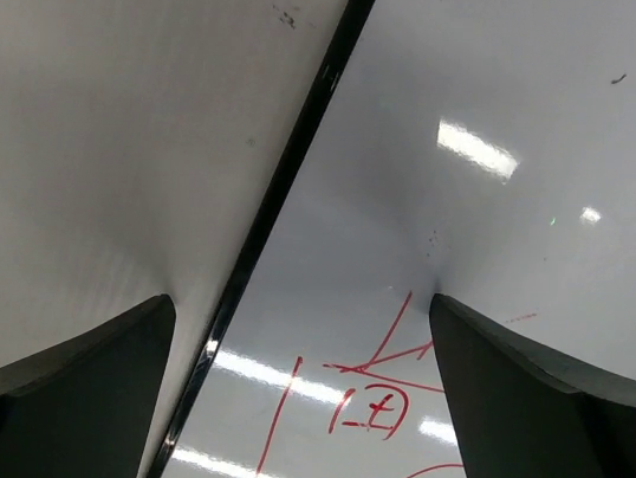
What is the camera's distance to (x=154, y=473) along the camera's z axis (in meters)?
0.181

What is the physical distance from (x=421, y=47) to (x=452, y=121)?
0.021 metres

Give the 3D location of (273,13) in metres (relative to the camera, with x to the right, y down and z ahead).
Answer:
(-0.011, -0.055, 0.115)

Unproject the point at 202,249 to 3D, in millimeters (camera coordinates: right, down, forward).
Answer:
(-35, 3, 141)

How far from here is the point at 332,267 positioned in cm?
14.4

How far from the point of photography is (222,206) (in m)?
0.135

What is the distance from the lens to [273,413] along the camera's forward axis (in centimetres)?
16.9

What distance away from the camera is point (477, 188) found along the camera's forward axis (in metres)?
0.134

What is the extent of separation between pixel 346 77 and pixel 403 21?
0.019 metres

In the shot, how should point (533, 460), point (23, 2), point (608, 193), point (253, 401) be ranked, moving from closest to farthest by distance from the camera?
point (533, 460), point (23, 2), point (608, 193), point (253, 401)

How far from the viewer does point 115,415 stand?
0.103 metres

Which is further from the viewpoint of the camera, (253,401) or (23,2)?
(253,401)

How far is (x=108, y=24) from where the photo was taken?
115 mm

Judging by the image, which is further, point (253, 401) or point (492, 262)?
point (253, 401)

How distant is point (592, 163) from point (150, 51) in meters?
0.123

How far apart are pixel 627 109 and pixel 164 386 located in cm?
16.7

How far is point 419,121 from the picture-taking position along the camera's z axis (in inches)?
4.97

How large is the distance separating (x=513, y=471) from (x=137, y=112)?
123 millimetres

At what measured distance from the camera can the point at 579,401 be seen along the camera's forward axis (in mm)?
70

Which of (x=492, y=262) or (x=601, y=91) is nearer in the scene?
(x=601, y=91)

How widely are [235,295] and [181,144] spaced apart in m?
0.049

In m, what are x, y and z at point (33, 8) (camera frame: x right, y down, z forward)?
(-0.070, -0.057, 0.113)

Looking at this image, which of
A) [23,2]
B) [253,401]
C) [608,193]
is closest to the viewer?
[23,2]
